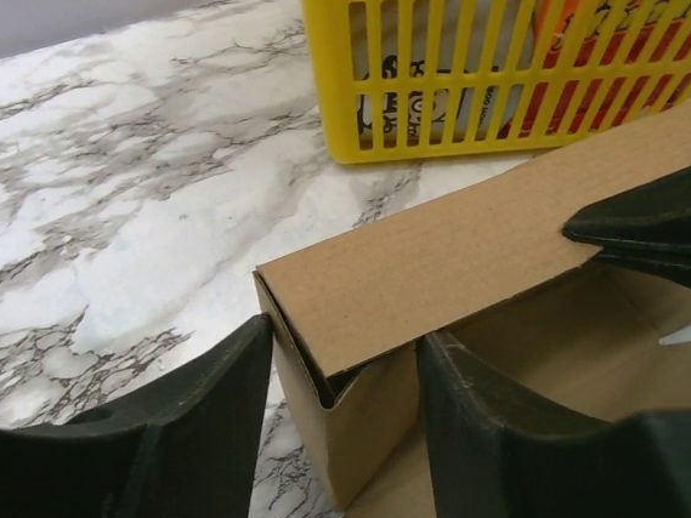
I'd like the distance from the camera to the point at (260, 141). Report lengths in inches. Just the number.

12.9

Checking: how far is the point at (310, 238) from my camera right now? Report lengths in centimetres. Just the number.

27.2

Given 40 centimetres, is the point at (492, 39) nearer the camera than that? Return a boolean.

True

